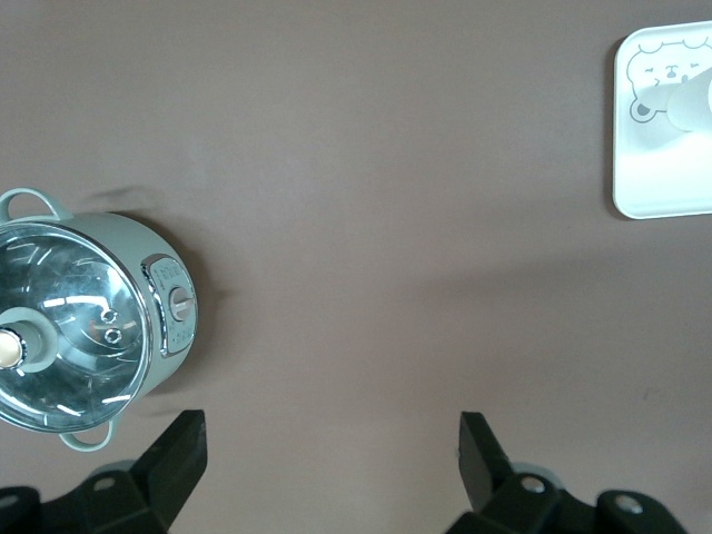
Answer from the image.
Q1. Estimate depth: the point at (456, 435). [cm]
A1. 60.8cm

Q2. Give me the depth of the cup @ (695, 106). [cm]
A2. 51.5cm

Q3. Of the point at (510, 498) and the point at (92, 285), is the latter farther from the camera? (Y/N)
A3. Y

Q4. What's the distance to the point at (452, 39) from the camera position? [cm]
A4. 51.9cm

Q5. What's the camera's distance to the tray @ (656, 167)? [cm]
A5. 52.8cm

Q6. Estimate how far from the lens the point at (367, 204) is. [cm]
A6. 55.9cm

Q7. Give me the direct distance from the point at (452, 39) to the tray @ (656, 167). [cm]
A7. 29.8cm

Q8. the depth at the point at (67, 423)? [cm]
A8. 49.1cm

